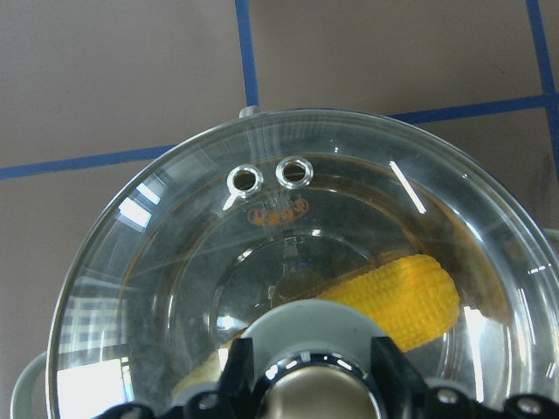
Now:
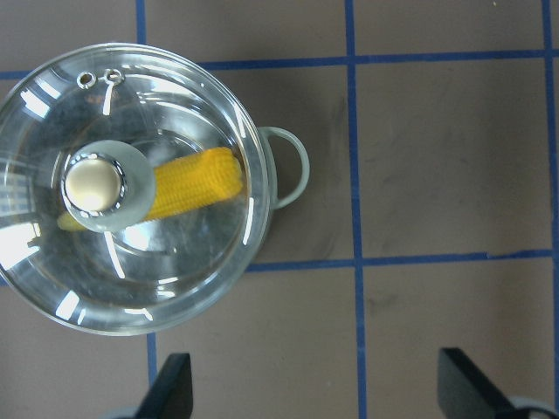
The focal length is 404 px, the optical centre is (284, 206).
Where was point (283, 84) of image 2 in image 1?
[456, 140]
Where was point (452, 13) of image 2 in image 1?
out of view
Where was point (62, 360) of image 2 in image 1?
out of view
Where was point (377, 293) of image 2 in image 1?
out of view
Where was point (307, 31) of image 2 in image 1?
[483, 66]
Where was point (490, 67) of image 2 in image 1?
out of view
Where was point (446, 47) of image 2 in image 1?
out of view
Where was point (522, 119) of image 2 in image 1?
out of view
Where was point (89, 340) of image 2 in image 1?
out of view
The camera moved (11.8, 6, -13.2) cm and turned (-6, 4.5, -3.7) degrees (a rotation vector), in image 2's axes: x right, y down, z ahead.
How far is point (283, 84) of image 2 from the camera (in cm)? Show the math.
In image 1: (456, 140)
Lens distortion: small
Corrected for the turn = (456, 140) rotated by (6, -4.5, 3.7) degrees = (428, 109)
Shift in x = 428 - 283 = 145 px
Pixels from centre = 428 - 284 = 144 px
Depth = (focal length * move right - pixels from centre * move ahead) / shift = (404 * 11.8 - 144 * (-13.2)) / 145 = (4767.2 - (-1900.8)) / 145 = 6668 / 145 = 46.0 cm
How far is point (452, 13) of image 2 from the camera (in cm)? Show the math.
In image 1: out of view, so can't triangulate
Estimated depth ≈ 45.8 cm
